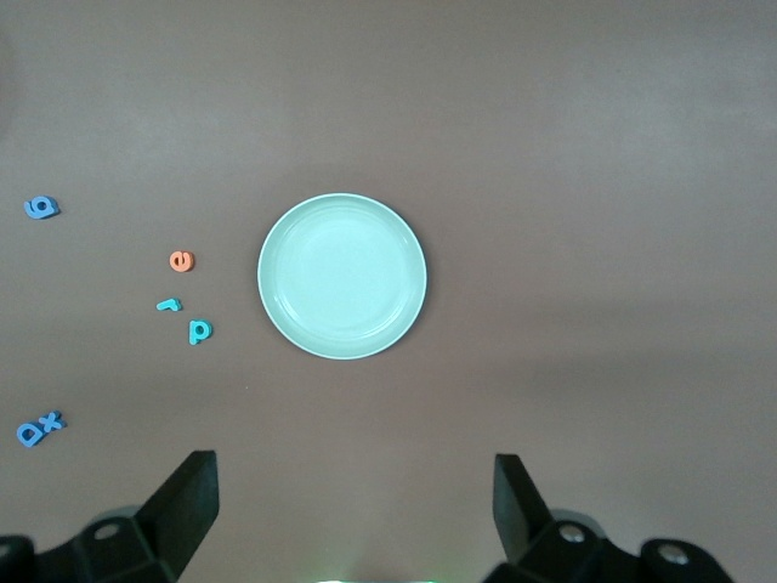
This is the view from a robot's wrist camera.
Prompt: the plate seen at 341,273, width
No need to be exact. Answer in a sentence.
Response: To fit around the plate seen at 341,273, the fingers should spread 0.20 meters.

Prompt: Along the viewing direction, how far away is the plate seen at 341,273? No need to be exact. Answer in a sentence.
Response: Relative to the camera, the plate seen at 341,273 sits at a depth of 0.57 meters.

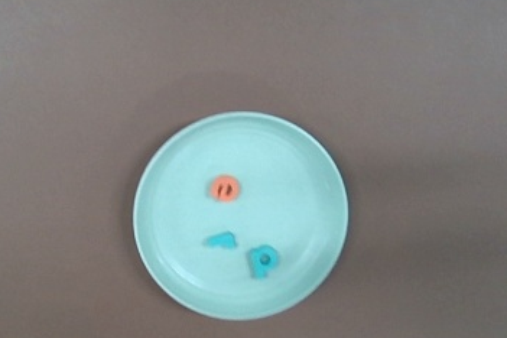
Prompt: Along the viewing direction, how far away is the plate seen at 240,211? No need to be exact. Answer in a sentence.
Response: Relative to the camera, the plate seen at 240,211 sits at a depth of 0.54 meters.

